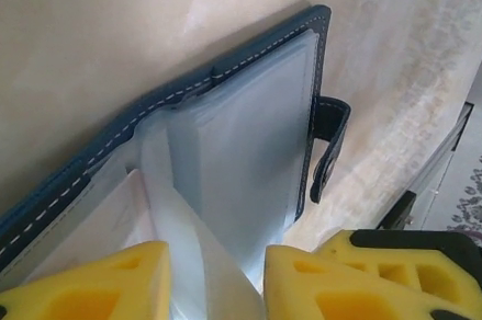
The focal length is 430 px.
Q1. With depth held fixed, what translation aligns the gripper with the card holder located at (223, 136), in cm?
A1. You'd go 0.1 centimeters to the right and 1.4 centimeters up.

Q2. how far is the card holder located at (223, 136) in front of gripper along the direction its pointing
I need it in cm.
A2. I'd say 3.0 centimeters.

